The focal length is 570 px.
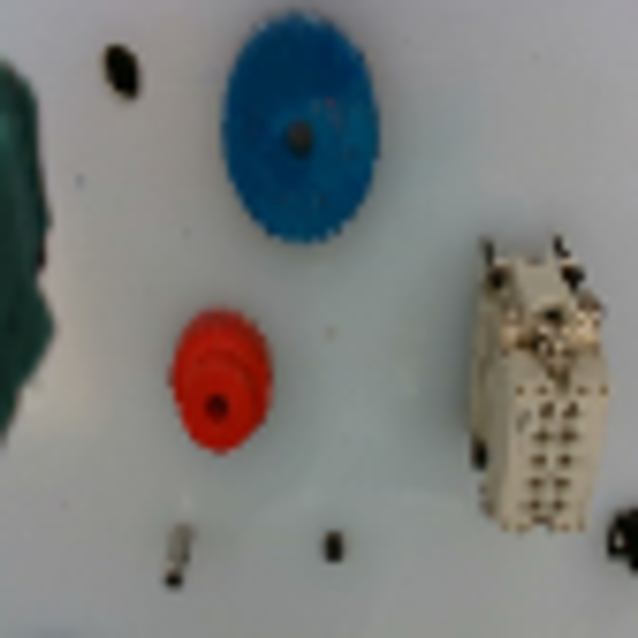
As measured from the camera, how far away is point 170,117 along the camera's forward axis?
26.5cm

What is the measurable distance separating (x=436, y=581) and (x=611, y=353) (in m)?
0.173

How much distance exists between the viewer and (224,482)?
1.051 ft

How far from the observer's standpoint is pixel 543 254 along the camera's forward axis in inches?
10.77

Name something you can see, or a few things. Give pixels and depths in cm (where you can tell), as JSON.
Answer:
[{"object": "blue gear", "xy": [300, 125]}, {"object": "red gear", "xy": [224, 375], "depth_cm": 27.1}]

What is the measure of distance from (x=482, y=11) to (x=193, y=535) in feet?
1.089

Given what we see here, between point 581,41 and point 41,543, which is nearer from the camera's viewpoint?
point 581,41

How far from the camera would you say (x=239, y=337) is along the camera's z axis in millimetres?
279

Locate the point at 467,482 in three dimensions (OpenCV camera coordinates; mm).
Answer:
(82, 91, 309)

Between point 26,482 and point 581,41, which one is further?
point 26,482

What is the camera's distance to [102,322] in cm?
29.9

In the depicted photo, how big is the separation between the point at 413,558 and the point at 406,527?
0.024 metres

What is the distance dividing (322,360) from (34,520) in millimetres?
232

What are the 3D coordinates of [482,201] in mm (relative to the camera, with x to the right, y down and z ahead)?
(78, -58, 267)

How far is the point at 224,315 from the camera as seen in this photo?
0.287 m

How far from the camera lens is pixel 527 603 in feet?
1.090

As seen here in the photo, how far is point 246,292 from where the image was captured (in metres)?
0.287
